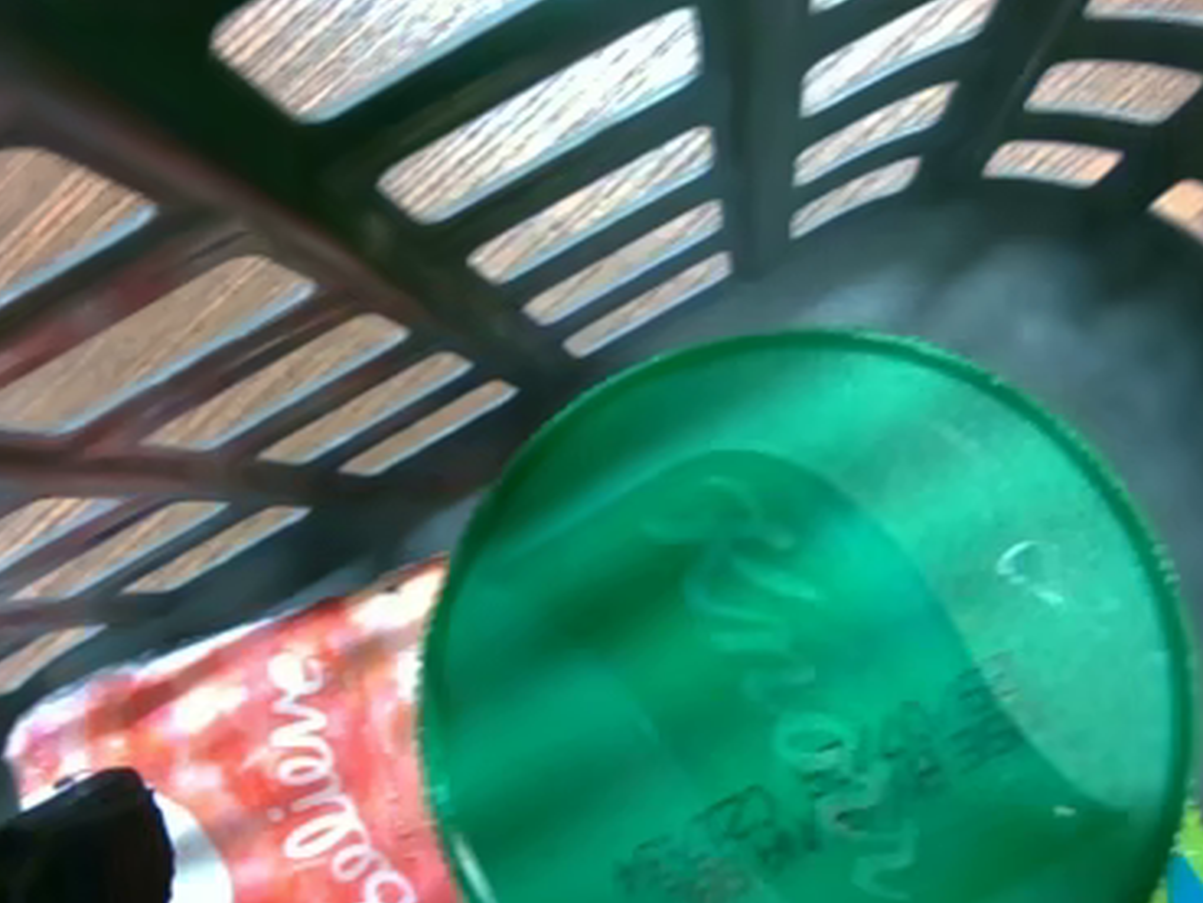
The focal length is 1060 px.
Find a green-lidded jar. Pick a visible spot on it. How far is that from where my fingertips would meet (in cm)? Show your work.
Where the fingertips would meet: at (702, 830), depth ~ 9.5 cm
Green-lidded jar: at (810, 666), depth ~ 8.7 cm
Ahead = object depth - fingertip depth = 8.7 - 9.5 = -0.8 cm
Right of the fingertips ~ 0.9 cm
Down from the fingertips ~ -1.6 cm
Straight-line distance = sqrt(ahead**2 + right**2 + down**2) = sqrt((-0.8)**2 + 0.9**2 + (-1.6)**2) = 2.0 cm
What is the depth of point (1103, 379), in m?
0.173
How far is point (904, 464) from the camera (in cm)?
8.7
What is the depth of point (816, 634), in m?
0.087
